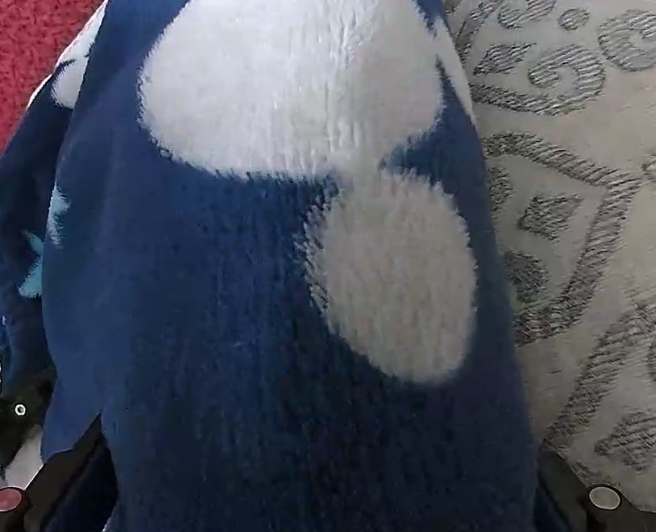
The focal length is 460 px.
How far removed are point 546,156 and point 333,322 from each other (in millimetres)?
87

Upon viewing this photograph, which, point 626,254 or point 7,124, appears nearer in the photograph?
point 626,254

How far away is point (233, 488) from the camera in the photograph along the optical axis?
63 mm

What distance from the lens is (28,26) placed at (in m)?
0.431

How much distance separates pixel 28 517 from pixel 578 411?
0.401ft

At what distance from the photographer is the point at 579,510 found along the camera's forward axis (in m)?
0.066

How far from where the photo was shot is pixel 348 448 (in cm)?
6.3

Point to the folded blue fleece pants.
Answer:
(288, 352)

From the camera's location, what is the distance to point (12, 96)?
53.1cm

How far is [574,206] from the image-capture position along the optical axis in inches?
4.26

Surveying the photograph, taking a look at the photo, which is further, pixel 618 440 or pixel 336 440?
pixel 618 440

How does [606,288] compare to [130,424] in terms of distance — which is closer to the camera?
[130,424]

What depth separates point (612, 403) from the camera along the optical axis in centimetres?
9.2

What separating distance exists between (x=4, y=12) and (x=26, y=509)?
600 mm

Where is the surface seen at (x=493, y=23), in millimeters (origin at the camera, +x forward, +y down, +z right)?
(134, -83, 57)

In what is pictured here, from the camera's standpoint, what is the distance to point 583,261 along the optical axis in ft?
0.341

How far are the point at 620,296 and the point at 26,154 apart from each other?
237mm

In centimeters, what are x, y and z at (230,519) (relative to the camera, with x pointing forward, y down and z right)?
(6.2, 4.0, -1.5)
